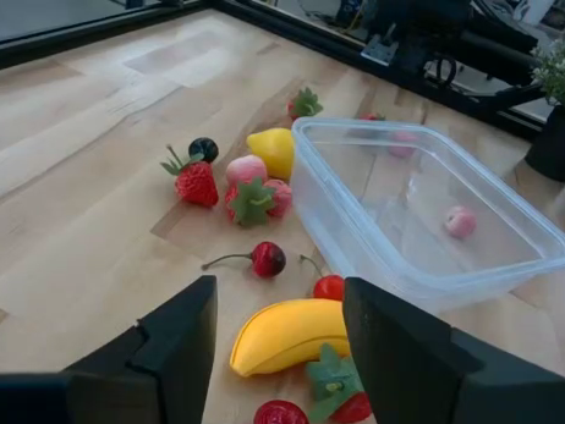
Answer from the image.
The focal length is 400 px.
If some code reports x(the strawberry at pixel (x=195, y=183)) < x(the yellow banana at pixel (x=297, y=324)) for this photo, which way across the image, right or left, does its x-axis run?
Answer: right
Someone who gets it right says the strawberry at pixel (x=195, y=183) is on which side of the gripper in the camera view, left or right?
Answer: left
